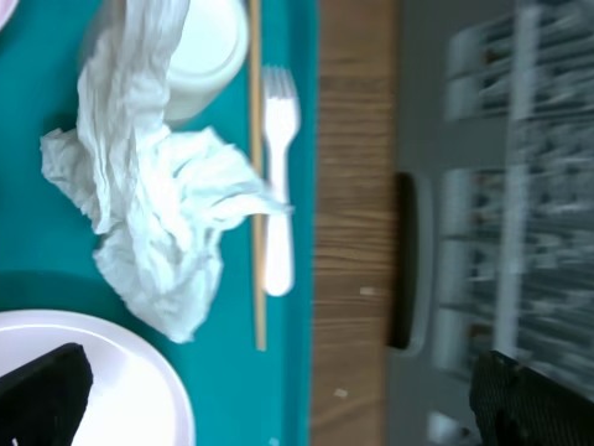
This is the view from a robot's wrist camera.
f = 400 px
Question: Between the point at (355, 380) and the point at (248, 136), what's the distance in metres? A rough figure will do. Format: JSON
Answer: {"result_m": 0.22}

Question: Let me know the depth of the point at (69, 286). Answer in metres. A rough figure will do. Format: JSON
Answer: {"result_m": 0.22}

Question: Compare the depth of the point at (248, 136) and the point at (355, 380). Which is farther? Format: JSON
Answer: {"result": "point at (355, 380)"}

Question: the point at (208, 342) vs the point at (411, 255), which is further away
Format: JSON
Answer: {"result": "point at (411, 255)"}

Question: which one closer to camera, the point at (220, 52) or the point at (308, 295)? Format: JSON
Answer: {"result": "point at (220, 52)"}

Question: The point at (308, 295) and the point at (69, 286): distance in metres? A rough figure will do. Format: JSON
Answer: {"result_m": 0.15}

